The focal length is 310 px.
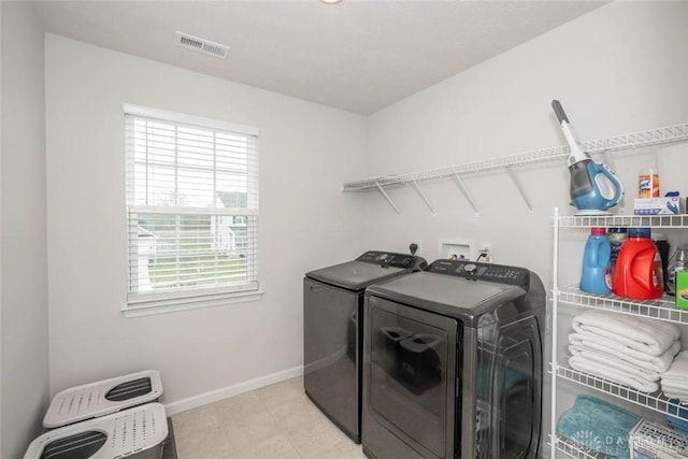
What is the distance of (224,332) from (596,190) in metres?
2.51

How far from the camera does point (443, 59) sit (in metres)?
2.09

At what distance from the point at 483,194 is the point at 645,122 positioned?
0.86 m

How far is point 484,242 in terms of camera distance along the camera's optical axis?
2.12 meters

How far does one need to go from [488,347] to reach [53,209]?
2494 millimetres

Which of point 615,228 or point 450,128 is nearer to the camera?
point 615,228

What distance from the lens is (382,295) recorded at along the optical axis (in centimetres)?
173

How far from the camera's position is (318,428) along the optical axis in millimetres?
2100

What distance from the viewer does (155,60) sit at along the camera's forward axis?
2.15 metres

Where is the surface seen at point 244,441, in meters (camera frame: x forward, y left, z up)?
(1.97, 0.63, -1.35)

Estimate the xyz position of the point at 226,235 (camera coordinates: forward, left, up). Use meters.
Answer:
(2.47, 0.94, -0.05)

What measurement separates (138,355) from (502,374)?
7.38 ft

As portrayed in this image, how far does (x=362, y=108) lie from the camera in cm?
300

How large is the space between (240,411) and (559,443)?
201 centimetres

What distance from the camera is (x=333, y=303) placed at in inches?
83.6

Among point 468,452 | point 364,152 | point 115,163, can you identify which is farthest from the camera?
point 364,152

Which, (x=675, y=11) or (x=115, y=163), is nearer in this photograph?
(x=675, y=11)

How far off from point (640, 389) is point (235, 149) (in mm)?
2720

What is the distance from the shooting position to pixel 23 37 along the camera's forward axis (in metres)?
1.49

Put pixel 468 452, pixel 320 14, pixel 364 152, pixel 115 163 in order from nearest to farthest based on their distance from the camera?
pixel 468 452 → pixel 320 14 → pixel 115 163 → pixel 364 152

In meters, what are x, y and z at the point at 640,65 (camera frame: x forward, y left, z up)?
(1.47, -1.41, 0.78)

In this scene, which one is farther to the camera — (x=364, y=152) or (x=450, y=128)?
(x=364, y=152)

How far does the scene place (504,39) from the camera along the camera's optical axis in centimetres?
187
